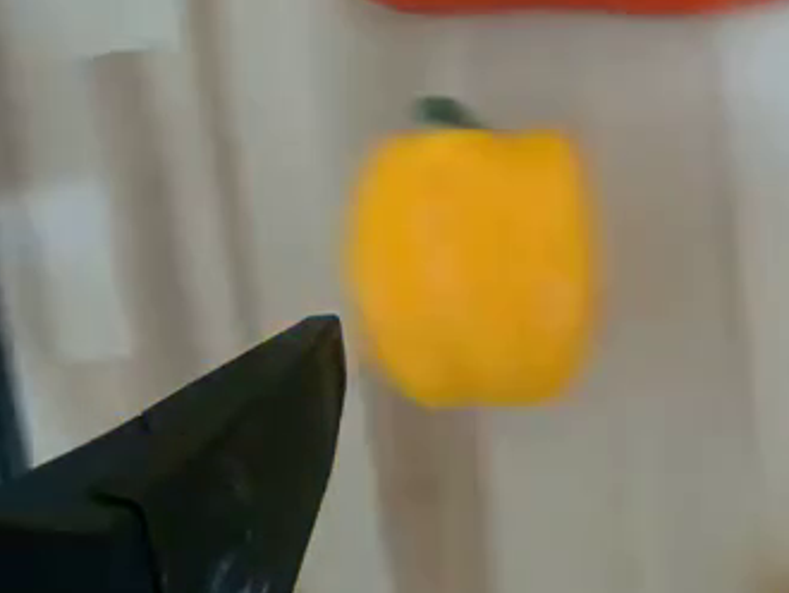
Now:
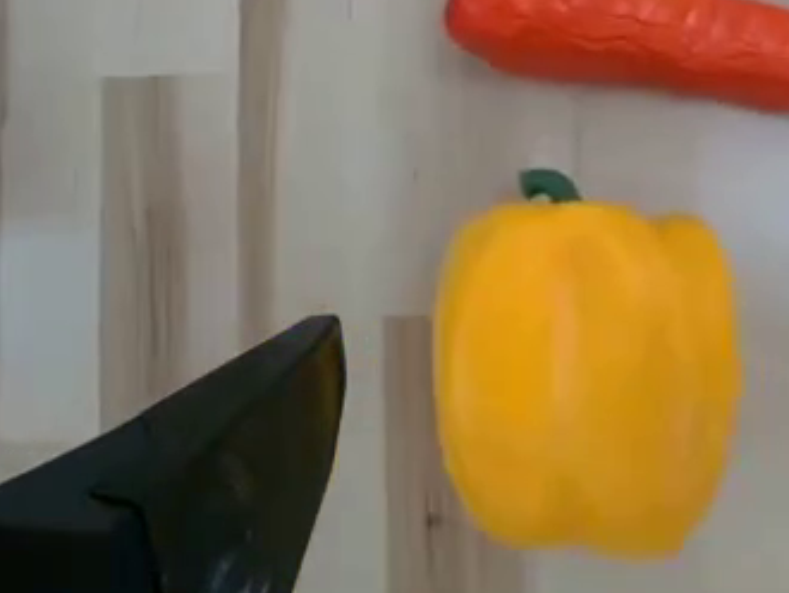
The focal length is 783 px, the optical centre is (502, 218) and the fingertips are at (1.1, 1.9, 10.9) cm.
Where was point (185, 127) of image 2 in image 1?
[157, 92]
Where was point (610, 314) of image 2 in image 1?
[471, 222]
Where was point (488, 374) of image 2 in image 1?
[384, 277]
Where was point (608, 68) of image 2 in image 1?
out of view
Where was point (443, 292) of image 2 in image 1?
[354, 214]
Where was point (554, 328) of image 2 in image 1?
[432, 239]
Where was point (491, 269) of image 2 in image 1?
[384, 193]
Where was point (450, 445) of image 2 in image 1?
[366, 331]
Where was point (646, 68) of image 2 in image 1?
out of view
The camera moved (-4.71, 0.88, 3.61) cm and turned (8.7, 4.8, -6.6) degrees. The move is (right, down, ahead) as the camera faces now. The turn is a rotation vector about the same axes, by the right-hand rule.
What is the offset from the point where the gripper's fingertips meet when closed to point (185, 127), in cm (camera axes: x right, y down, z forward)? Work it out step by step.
Same point in image 1: (157, 92)
Lens distortion: small
With the camera's turn undone = (157, 92) rotated by (-8.7, -4.8, 6.6) degrees = (93, 166)
Disparity in x = 93 − 185 = -92 px
Pixels from centre = 93 − 502 = -409 px
Depth = (focal length × move right − pixels from centre × move ahead) ÷ disparity = (783 × (-4.71) − (-409) × 3.61) ÷ (-92) = (-3687.93 − (-1476.49)) ÷ (-92) = -2211.44 ÷ (-92) = 24.0 cm
Right of the camera = (x − centre x) × depth ÷ focal length = (185 − 502) × 24.0 ÷ 783 = -9.7 cm
Down from the camera = (y − centre y) × depth ÷ focal length = (127 − 218) × 24.0 ÷ 783 = -2.8 cm
From the fingertips = (right, down, depth) − fingertips = (-9.7, -2.8, 24.0) − (1.1, 1.9, 10.9) = (-10.8, -4.7, 13.1) cm
Between the fingers? no
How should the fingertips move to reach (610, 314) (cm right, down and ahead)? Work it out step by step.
Same point in image 1: (471, 222)
Lens distortion: small
With the camera's turn undone = (471, 222) rotated by (-8.7, -4.8, 6.6) degrees = (397, 335)
Disparity in x = 397 − 610 = -213 px
Pixels from centre = 397 − 502 = -105 px
Depth = (focal length × move right − pixels from centre × move ahead) ÷ disparity = (783 × (-4.71) − (-105) × 3.61) ÷ (-213) = (-3687.93 − (-379.05)) ÷ (-213) = -3308.88 ÷ (-213) = 15.5 cm
Right of the camera = (x − centre x) × depth ÷ focal length = (610 − 502) × 15.5 ÷ 783 = 2.1 cm
Down from the camera = (y − centre y) × depth ÷ focal length = (314 − 218) × 15.5 ÷ 783 = 1.9 cm
From the fingertips = (right, down, depth) − fingertips = (2.1, 1.9, 15.5) − (1.1, 1.9, 10.9) = (1.0, 0.0, 4.6) cm
Between the fingers? no
